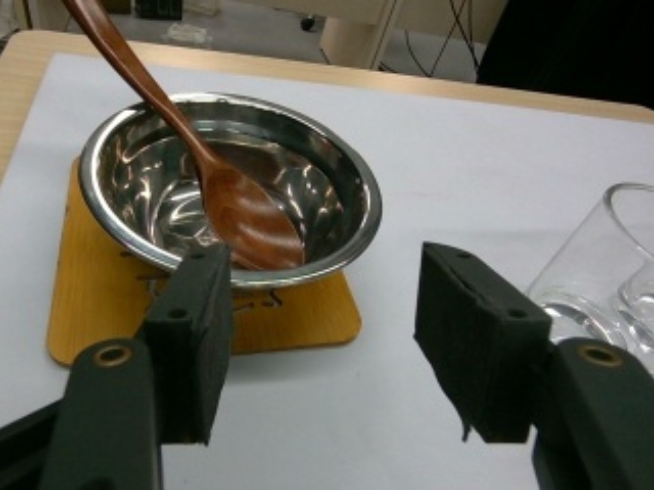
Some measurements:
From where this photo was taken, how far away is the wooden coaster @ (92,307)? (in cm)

Roughly 18.6 cm.

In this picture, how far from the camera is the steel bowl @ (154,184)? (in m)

Roughly 0.225 m.

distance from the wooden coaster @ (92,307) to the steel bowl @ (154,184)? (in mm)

Roughly 72 mm.

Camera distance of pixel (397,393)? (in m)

Roughly 0.204 m.

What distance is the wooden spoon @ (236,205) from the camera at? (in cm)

Roughly 22.0 cm.

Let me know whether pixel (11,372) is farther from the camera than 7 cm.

Yes.

